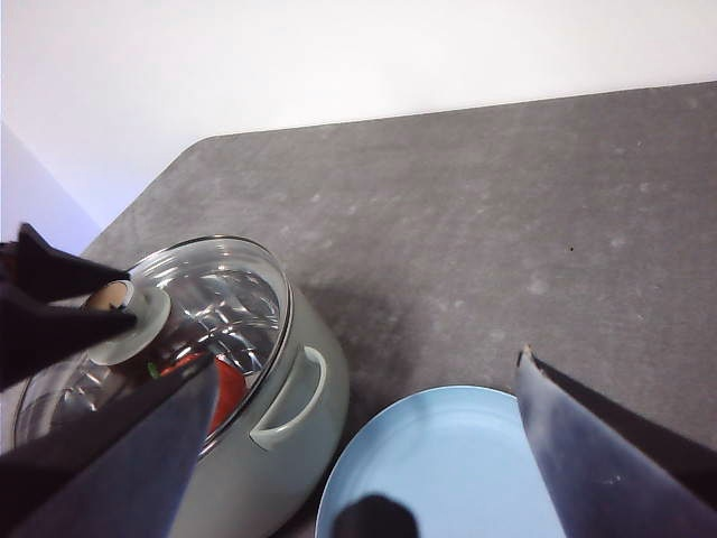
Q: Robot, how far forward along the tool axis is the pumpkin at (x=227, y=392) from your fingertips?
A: About 23 centimetres
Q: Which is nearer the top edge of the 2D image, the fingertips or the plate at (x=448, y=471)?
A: The fingertips
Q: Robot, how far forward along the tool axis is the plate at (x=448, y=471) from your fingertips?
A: About 19 centimetres
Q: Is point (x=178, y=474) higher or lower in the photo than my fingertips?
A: Lower
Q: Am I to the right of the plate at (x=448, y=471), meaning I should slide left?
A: No
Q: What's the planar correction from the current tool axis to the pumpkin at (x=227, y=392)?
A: Left 11 centimetres and down 17 centimetres
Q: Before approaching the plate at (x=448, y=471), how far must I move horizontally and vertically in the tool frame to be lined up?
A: Right 6 centimetres and down 21 centimetres
